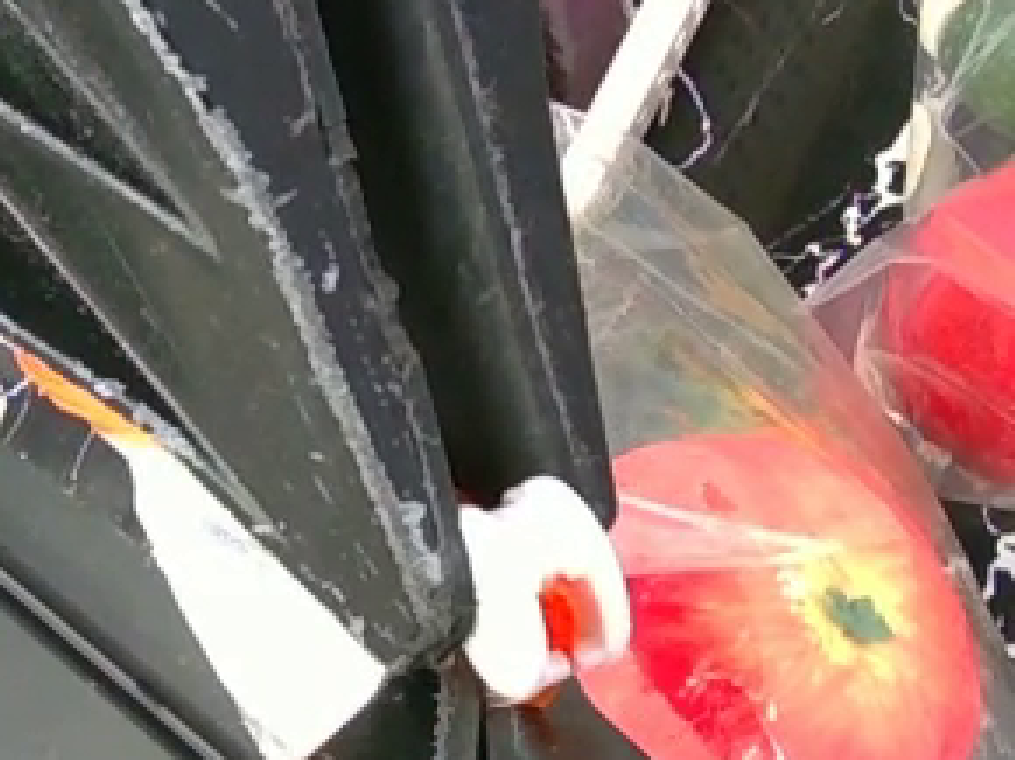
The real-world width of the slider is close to 12 millimeters.
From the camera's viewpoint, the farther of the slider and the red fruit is the red fruit.
